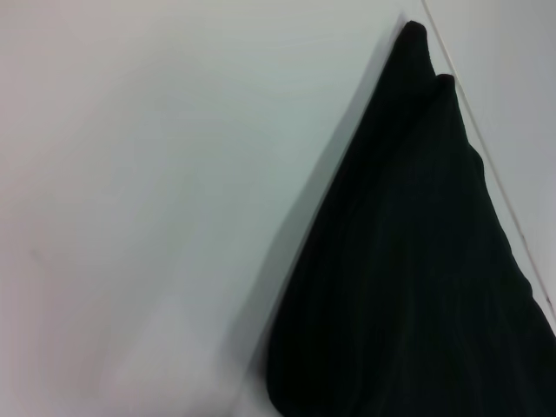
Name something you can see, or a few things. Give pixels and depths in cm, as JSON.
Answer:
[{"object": "shirt", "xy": [416, 261], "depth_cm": 29.8}]

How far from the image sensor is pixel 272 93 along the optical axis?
215 mm

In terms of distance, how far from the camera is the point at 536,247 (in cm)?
50.8

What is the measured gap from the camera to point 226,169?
19.3 centimetres

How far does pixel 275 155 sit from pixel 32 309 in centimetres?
11.1

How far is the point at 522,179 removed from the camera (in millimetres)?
476

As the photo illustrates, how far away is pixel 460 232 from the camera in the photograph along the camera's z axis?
34.7 centimetres

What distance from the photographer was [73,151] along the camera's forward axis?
148 millimetres

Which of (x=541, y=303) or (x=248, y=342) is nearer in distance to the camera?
(x=248, y=342)

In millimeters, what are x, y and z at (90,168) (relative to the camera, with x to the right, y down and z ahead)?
(-52, -12, 152)

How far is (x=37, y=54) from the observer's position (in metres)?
0.141

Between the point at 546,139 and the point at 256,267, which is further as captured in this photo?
the point at 546,139

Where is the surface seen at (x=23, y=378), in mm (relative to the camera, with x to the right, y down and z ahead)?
(-62, 42, 134)

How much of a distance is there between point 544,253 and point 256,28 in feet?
1.430

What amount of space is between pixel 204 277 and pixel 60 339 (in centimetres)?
5.3

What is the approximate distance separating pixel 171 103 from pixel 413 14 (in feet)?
0.660

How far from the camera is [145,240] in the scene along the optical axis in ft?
0.542

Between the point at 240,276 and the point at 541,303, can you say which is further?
the point at 541,303
